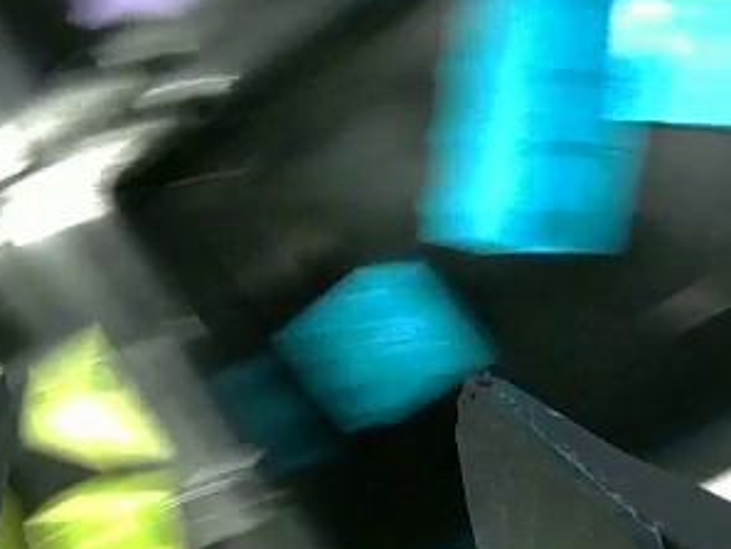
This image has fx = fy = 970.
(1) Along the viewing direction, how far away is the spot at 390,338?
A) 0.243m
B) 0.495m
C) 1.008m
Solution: A)
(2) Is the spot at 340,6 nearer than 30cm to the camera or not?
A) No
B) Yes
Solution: B)
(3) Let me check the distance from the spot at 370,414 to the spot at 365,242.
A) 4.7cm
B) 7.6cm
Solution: A)
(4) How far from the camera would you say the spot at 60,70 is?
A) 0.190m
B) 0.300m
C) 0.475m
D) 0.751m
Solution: A)
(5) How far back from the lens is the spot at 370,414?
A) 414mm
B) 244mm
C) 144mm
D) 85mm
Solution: B)
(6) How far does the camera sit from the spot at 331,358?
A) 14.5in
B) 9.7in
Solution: B)
